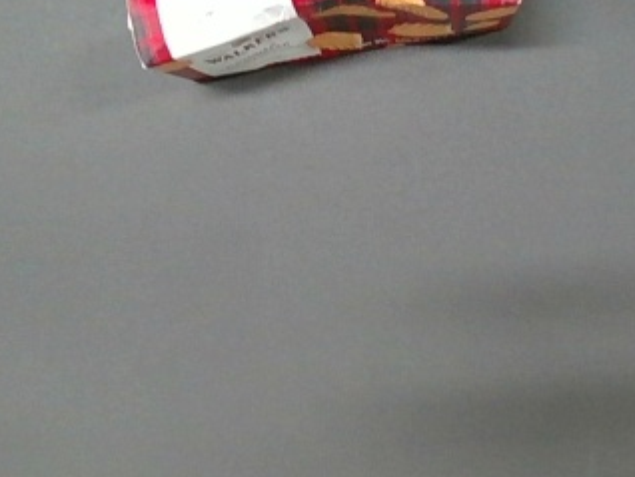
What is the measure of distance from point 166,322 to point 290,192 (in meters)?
0.133

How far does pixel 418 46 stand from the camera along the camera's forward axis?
1.697ft

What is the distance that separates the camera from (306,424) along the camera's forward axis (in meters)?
0.571

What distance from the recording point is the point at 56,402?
23.39 inches

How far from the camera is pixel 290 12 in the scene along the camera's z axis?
0.427 meters

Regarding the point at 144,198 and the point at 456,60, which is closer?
the point at 456,60

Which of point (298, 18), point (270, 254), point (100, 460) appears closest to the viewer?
point (298, 18)

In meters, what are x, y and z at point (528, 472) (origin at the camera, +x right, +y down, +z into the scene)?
(0.157, 0.174, 0.555)

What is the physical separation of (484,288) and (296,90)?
0.186m

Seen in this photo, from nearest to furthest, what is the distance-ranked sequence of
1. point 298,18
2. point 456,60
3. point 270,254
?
point 298,18 → point 456,60 → point 270,254

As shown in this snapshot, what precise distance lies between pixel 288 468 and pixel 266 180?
8.54 inches

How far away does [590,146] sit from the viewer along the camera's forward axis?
1.685ft

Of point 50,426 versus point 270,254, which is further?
point 50,426

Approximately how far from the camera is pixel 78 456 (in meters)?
0.599

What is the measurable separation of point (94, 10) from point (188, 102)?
8.4 cm

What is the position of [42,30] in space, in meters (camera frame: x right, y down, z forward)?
(-0.183, -0.137, 0.549)

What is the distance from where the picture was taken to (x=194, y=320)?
56.8 centimetres

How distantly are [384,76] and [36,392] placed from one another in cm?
34.8

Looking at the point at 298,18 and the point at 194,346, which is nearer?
the point at 298,18

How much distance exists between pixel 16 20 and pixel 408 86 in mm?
266

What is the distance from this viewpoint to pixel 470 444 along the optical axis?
55.7 centimetres

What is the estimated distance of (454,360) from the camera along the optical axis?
1.800ft

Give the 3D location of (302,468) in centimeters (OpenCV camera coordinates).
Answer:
(-1.2, 17.5, 57.7)
